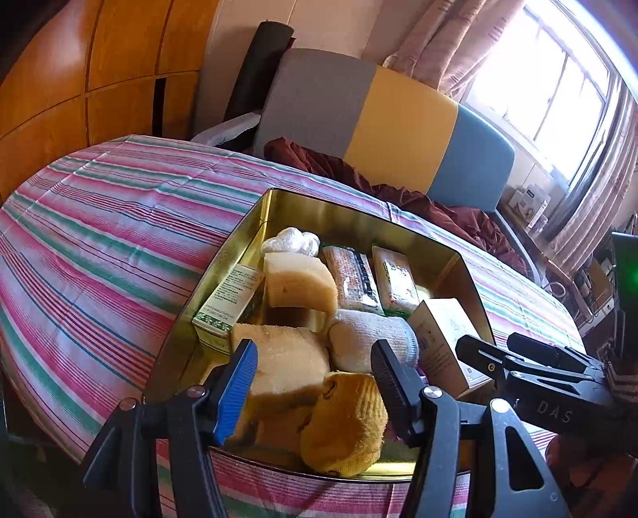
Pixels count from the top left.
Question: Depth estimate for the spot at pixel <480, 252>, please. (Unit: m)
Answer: 0.481 m.

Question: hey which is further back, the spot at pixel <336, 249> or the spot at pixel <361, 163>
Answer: The spot at pixel <361, 163>.

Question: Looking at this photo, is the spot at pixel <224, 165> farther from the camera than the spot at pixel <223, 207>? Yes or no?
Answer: Yes.

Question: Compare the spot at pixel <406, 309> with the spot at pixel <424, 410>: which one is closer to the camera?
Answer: The spot at pixel <424, 410>.

